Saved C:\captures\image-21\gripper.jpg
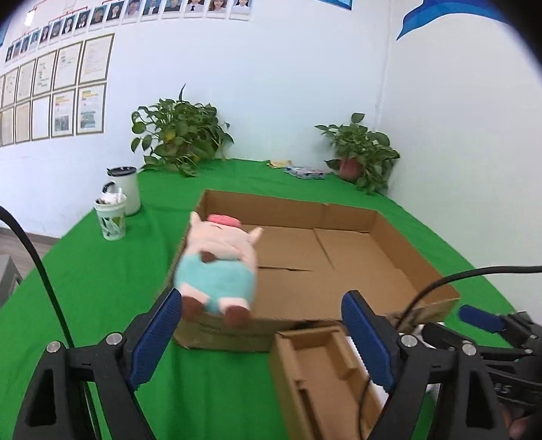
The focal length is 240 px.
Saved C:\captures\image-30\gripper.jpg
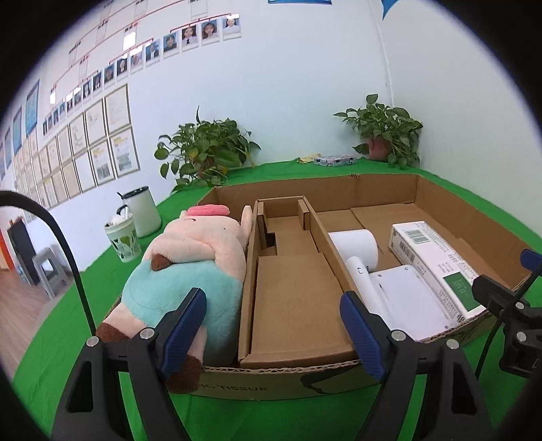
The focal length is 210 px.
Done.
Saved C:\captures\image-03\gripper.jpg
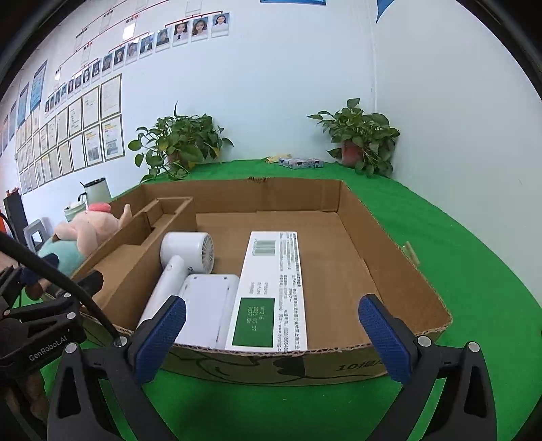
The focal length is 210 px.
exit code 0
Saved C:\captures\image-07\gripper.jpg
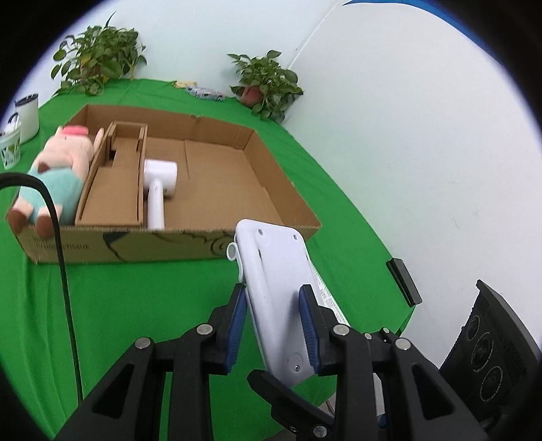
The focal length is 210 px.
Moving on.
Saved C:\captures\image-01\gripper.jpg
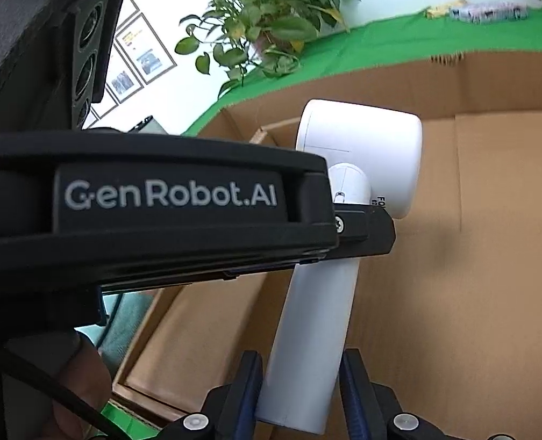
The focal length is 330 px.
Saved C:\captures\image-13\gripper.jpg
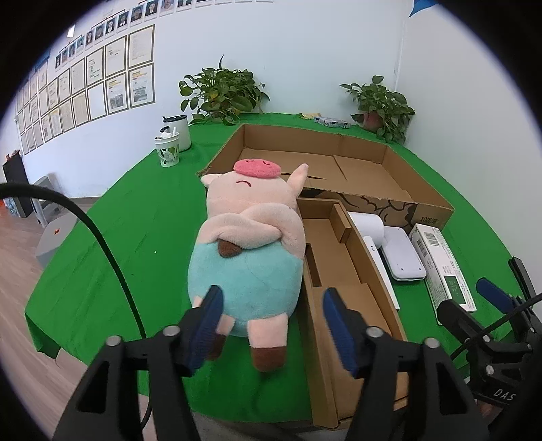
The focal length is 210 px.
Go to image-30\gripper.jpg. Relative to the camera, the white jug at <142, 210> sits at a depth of 424 millimetres.
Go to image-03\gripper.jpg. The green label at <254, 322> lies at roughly 155 millimetres from the camera.
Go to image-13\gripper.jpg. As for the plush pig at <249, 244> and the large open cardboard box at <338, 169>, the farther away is the large open cardboard box.
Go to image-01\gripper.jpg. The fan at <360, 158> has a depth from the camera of 141 millimetres.
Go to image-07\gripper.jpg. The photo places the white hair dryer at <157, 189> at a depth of 260 millimetres.
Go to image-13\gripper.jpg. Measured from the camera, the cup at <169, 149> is 417 millimetres away.
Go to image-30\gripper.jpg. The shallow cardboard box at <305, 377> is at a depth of 91 millimetres.
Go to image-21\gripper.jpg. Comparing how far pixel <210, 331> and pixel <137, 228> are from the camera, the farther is pixel <137, 228>.
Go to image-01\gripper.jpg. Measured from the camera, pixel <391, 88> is 318 millimetres away.
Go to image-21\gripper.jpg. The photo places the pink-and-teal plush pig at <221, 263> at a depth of 243 millimetres.
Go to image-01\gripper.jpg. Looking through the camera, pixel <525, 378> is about 120 millimetres away.
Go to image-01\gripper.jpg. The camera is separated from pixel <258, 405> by 95 millimetres.
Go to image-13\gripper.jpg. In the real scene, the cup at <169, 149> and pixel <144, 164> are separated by 111 millimetres, point to point.
